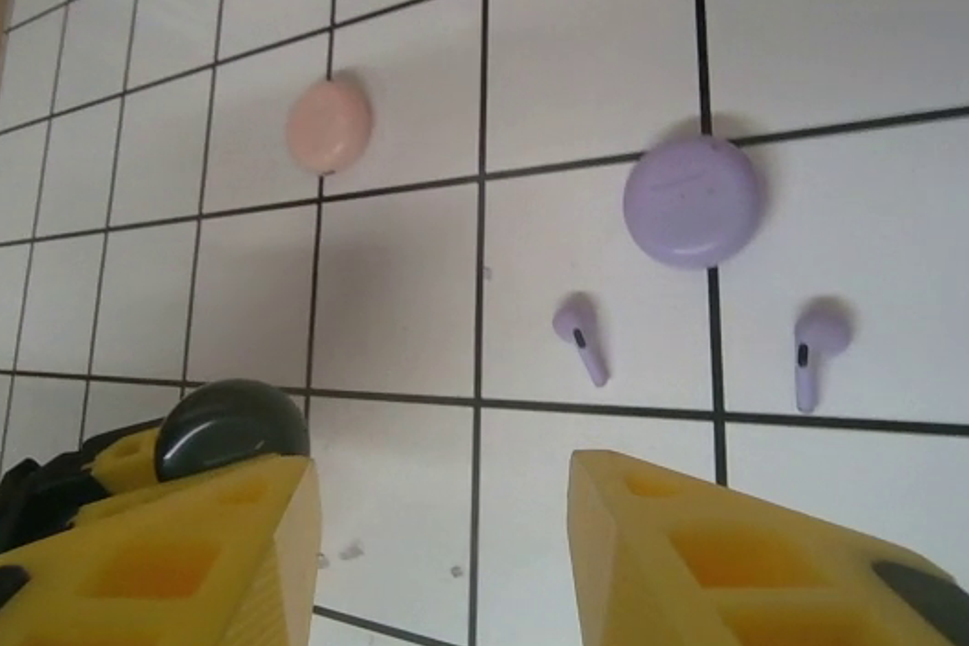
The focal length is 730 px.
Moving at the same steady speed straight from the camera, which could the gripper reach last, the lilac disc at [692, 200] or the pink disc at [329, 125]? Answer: the pink disc
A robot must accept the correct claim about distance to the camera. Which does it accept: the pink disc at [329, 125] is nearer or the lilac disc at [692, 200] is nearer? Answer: the lilac disc is nearer
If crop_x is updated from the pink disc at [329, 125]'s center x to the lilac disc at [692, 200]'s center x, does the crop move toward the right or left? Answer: right
